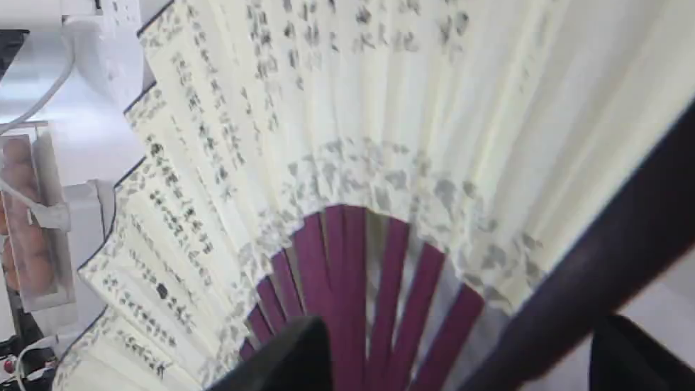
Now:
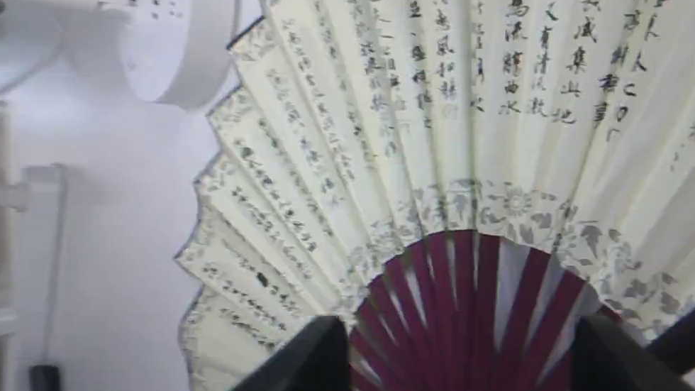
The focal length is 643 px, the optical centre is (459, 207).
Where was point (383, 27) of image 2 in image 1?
out of view
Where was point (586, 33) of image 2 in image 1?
out of view
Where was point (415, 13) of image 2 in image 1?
out of view
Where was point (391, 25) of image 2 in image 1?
out of view
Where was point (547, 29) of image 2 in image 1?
out of view
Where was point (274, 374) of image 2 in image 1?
on the gripper
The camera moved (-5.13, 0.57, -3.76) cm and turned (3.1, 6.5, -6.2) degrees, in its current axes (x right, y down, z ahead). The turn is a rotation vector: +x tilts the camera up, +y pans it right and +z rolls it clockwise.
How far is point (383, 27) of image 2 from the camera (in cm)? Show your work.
Match in image 1: out of view, so can't triangulate
Depth by eye ≈ 29.0 cm
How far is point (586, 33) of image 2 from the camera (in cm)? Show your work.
Match in image 1: out of view, so can't triangulate
Depth by eye ≈ 21.2 cm
